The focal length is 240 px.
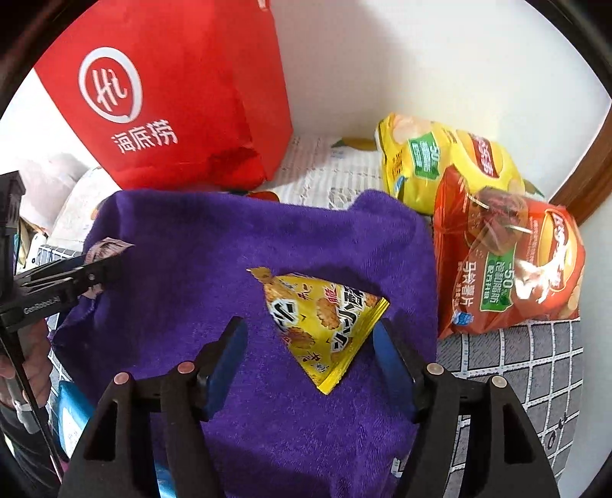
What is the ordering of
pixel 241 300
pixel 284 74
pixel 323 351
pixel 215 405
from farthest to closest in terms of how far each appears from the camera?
pixel 284 74
pixel 241 300
pixel 323 351
pixel 215 405

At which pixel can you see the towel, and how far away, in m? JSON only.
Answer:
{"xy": [191, 249], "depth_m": 0.189}

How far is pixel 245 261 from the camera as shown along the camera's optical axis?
0.592ft

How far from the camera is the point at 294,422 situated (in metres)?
0.130

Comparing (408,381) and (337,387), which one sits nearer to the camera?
(408,381)

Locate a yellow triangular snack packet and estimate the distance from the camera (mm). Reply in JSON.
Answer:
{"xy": [325, 322], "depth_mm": 117}

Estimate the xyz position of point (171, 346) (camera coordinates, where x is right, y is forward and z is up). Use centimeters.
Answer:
(-11.3, 15.6, -6.9)

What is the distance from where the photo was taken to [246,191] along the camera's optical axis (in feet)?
0.718

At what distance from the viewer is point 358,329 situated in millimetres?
132

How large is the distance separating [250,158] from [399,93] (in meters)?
0.176

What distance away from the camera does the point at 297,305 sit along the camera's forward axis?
4.36 inches

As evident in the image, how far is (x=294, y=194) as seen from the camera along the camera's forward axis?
0.219 metres

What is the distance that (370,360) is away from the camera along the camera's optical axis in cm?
14.0

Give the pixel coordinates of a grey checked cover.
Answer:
[528,360]

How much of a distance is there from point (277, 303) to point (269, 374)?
0.070 meters

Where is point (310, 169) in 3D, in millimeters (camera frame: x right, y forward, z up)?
(-1, 233, 95)

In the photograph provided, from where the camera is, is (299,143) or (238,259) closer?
(238,259)

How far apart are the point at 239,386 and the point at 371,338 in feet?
0.318

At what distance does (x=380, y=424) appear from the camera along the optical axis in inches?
4.44

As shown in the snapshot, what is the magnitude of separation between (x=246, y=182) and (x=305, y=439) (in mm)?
217

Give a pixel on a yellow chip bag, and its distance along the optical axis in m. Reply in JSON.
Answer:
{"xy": [432, 157], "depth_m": 0.160}

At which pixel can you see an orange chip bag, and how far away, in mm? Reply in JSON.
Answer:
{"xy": [509, 261], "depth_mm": 119}
